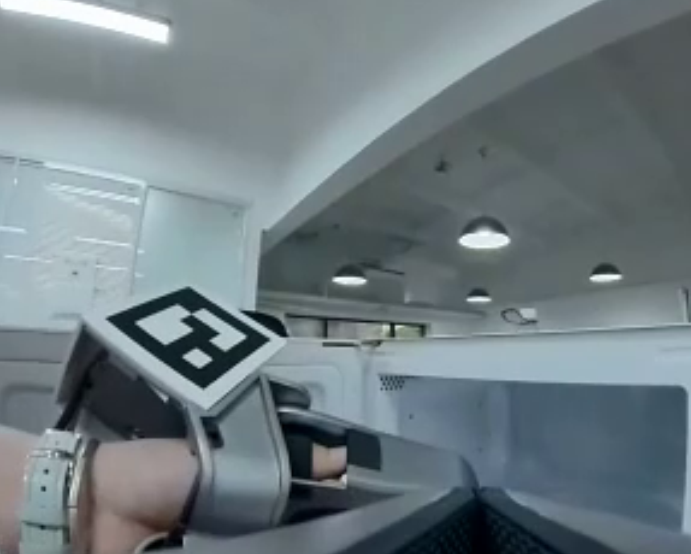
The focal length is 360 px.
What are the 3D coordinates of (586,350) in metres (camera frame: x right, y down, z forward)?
(0.139, 0.042, 0.178)

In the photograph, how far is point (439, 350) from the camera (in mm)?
288

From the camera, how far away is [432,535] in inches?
2.78

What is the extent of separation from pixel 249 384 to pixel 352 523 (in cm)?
8.7

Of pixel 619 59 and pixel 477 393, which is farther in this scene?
pixel 619 59

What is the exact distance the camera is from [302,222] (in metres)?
3.372

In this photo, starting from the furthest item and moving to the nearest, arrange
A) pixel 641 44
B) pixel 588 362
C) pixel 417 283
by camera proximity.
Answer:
pixel 417 283 > pixel 641 44 > pixel 588 362

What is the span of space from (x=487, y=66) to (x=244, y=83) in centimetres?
234.4

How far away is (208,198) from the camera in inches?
137.98

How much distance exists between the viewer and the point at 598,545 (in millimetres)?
53

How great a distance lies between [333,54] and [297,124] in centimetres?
88.5

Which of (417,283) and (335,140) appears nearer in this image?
(335,140)

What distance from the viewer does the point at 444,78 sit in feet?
5.036

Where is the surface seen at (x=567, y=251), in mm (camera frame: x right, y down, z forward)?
(3130, -441, 4601)

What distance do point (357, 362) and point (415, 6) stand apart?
2.205 m

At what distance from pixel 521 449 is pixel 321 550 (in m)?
0.496

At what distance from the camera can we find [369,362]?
367mm

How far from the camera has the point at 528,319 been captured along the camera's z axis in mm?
617

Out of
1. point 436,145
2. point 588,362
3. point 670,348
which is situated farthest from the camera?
point 436,145

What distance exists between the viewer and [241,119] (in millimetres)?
3497

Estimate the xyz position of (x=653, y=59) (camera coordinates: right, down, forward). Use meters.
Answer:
(2.011, -1.692, 1.807)

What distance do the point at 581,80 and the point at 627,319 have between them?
3597mm

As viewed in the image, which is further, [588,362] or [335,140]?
[335,140]
